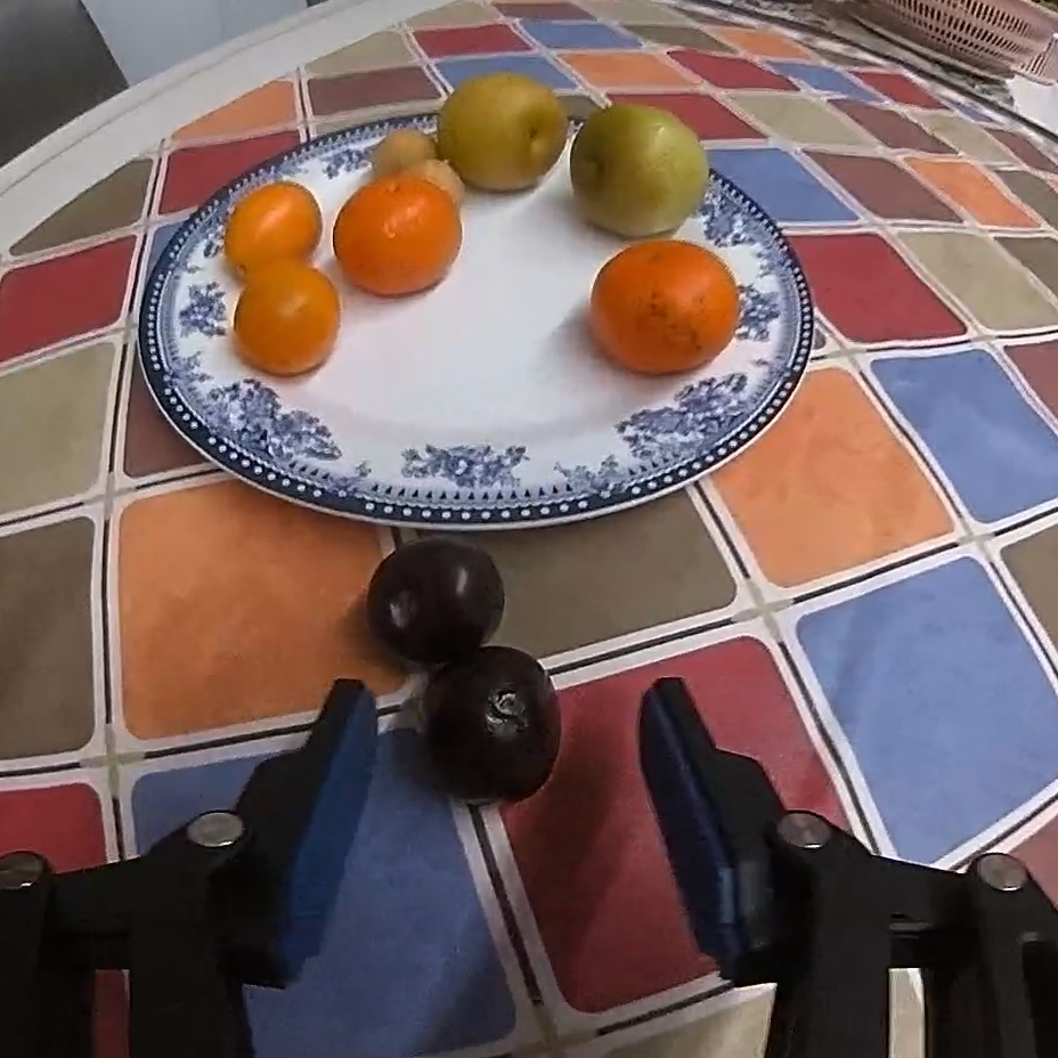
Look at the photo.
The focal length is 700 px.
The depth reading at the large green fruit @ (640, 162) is 0.208 m.
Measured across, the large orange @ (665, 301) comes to 0.040 m.
